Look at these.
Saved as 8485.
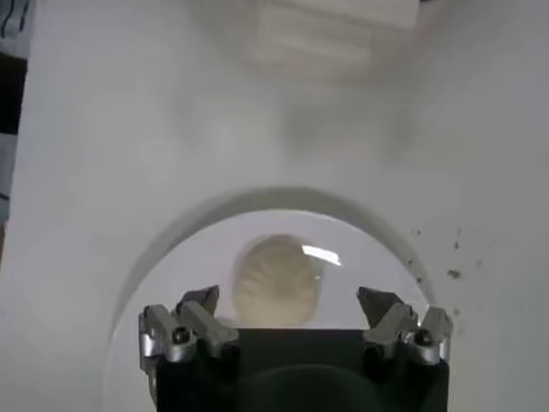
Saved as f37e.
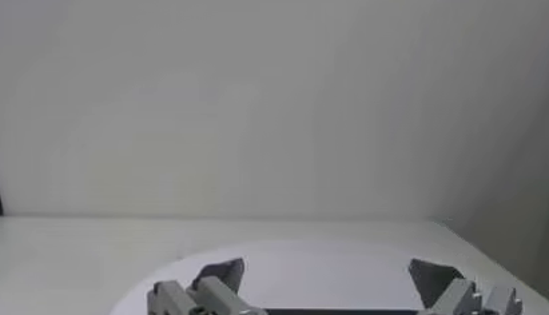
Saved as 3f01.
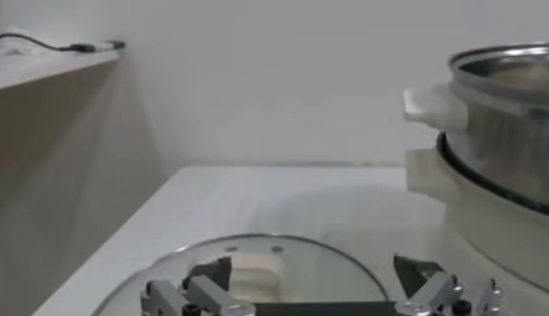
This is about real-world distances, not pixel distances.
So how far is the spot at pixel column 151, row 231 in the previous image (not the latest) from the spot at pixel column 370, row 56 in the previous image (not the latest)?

38.2 centimetres

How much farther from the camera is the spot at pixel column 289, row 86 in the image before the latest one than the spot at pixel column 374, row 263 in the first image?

26.6 centimetres

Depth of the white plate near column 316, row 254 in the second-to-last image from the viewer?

46.5 centimetres

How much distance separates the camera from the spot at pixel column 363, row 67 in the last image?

64.8 centimetres

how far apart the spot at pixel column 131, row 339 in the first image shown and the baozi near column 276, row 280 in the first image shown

14.1 centimetres

